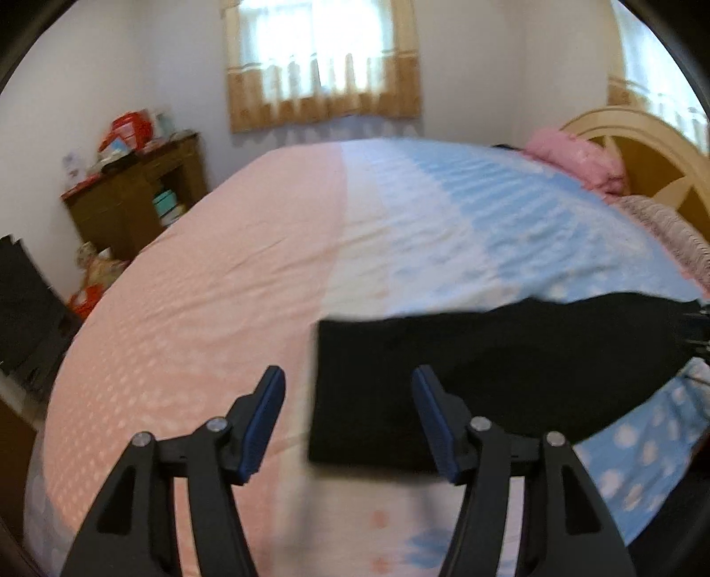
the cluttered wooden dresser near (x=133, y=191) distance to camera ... 114.2 centimeters
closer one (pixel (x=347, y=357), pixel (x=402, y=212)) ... pixel (x=347, y=357)
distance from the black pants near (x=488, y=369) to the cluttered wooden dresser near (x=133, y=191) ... 181.8 centimeters
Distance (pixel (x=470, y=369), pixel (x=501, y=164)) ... 100.4 centimeters
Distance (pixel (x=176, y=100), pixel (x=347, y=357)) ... 264.7 centimeters
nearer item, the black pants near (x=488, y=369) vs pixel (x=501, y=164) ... the black pants near (x=488, y=369)
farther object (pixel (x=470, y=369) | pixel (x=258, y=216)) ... pixel (x=258, y=216)
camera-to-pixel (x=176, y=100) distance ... 149.4 centimeters
